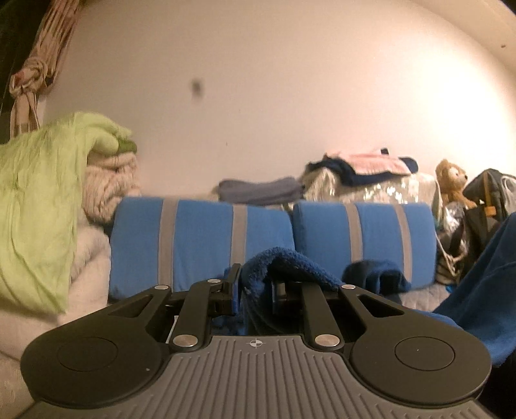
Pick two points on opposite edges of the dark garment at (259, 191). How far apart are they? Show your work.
Real size ≈ 30.0 cm
Edge pixels: (218, 193), (303, 190)
Size in pixels = sqrt((303 - 218)^2 + (193 - 190)^2) = 85 px
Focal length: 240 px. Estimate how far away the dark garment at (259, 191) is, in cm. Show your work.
Distance = focal length * real size / size in pixels = 240 * 30.0 / 85 = 84.7 cm
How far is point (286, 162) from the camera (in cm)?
100.5
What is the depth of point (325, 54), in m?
0.955
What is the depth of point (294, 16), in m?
0.912
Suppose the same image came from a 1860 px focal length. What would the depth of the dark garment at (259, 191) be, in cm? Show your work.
Distance = focal length * real size / size in pixels = 1860 * 30.0 / 85 = 656.5 cm
